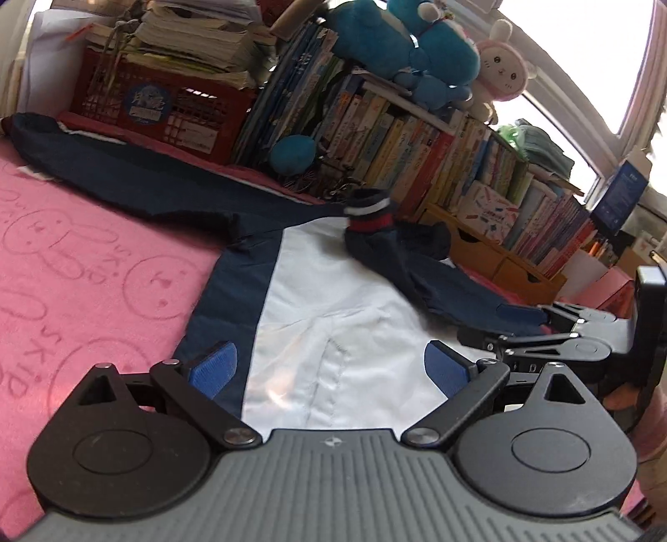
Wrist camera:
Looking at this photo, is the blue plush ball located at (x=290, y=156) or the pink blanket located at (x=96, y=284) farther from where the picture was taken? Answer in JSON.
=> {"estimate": "blue plush ball"}
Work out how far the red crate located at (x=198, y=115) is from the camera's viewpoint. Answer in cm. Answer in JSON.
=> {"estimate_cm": 43.6}
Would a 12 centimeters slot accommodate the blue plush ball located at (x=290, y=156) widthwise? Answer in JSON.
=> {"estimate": true}
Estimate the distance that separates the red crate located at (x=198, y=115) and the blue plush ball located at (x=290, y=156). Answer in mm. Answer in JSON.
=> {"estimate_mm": 176}
